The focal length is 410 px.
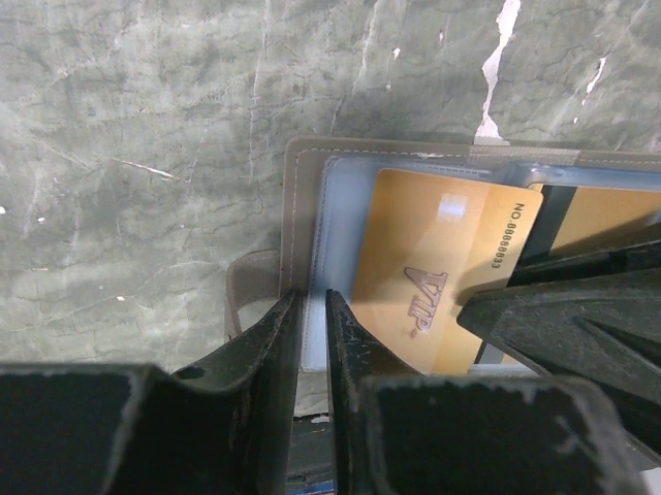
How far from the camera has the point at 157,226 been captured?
130 mm

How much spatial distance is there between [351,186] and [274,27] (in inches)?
1.96

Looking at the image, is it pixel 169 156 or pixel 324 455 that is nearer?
pixel 169 156

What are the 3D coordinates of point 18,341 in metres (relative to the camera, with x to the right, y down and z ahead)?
(-0.113, 0.033, 0.145)

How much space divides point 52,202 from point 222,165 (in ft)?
0.170

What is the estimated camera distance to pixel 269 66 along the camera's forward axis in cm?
11.0

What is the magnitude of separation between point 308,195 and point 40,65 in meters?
0.078

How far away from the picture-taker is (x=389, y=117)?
0.124 metres

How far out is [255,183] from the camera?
0.128 metres

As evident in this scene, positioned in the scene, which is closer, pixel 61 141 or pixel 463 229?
pixel 61 141

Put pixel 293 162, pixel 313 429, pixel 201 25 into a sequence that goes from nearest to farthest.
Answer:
pixel 201 25
pixel 293 162
pixel 313 429

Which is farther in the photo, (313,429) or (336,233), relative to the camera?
(313,429)

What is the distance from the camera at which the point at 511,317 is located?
0.131 m

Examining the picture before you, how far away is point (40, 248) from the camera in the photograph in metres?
0.127

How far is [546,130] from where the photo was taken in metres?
0.135

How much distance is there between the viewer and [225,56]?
0.352ft

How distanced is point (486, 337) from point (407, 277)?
3.4cm

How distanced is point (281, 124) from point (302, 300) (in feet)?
0.207

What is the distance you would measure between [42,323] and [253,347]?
3.85 inches

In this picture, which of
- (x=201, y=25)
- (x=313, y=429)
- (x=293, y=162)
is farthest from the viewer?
(x=313, y=429)

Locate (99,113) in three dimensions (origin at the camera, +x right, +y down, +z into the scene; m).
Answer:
(-0.063, -0.037, 0.109)

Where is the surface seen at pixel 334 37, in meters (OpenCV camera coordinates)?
(0.001, -0.058, 0.109)

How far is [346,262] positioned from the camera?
0.472 ft
